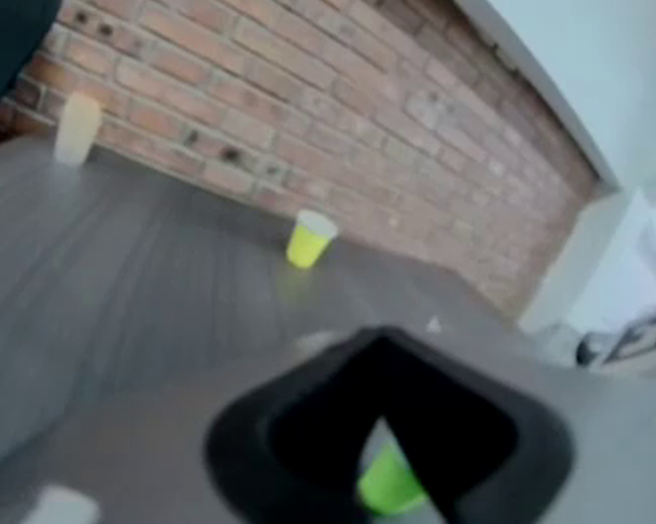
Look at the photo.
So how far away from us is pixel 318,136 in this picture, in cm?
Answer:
61.5 cm
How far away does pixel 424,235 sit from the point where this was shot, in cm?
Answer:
86.0 cm
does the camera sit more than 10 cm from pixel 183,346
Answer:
yes
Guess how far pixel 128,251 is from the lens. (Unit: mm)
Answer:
345 mm
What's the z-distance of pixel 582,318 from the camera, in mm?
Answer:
1255 mm
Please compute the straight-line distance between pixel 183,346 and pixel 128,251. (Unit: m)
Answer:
0.145 m
